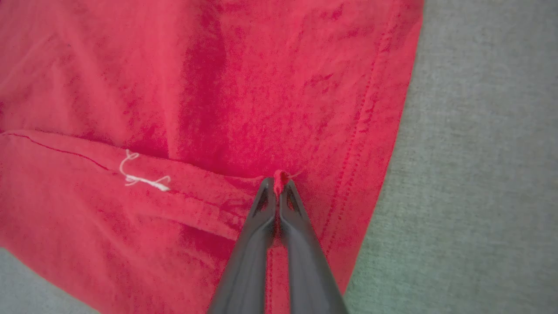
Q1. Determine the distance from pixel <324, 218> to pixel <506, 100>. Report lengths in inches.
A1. 4.0 in

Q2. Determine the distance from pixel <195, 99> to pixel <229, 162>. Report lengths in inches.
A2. 1.4 in

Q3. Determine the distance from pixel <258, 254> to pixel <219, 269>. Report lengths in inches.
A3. 2.0 in

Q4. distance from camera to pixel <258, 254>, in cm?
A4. 6.4 cm

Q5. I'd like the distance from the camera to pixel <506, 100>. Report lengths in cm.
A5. 9.5 cm

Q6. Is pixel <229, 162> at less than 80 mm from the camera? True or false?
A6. false

